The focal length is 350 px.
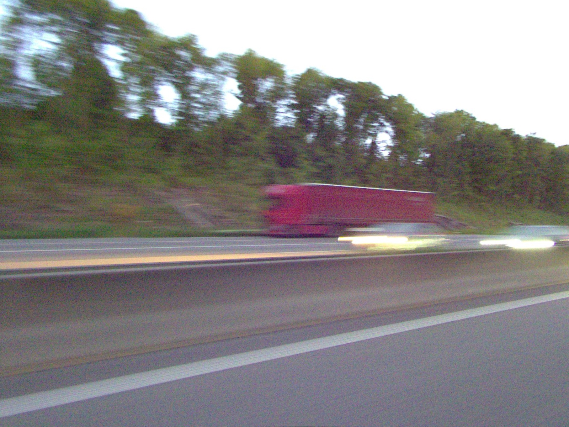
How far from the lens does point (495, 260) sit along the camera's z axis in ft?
22.9

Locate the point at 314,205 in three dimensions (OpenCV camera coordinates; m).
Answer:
(2.31, -0.58, 26.66)

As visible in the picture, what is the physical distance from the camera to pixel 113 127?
51.6 meters

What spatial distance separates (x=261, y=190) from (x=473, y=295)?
151 feet

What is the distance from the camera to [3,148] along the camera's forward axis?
4305cm

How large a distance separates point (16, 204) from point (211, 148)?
2720cm

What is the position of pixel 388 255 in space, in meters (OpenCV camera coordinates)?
(1.73, 0.67, 5.70)

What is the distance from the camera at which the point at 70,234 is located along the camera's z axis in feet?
73.3

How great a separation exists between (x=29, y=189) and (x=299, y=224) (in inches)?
1112

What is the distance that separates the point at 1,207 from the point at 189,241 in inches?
860

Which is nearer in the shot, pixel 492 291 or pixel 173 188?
pixel 492 291

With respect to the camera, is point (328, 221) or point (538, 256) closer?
point (538, 256)

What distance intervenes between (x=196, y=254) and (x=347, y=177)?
167ft

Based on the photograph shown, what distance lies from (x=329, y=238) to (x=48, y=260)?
58.2ft

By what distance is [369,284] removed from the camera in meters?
5.37

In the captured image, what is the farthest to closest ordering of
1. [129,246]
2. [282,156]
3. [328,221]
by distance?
[282,156]
[328,221]
[129,246]

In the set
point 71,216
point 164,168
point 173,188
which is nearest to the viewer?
point 71,216

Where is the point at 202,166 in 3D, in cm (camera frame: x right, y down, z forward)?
(-1177, -651, 5142)

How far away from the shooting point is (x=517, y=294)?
21.4 feet

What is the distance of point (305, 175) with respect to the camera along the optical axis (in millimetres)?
57854

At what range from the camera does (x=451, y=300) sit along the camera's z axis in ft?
19.7

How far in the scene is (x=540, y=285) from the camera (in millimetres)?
7375

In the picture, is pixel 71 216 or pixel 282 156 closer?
pixel 71 216
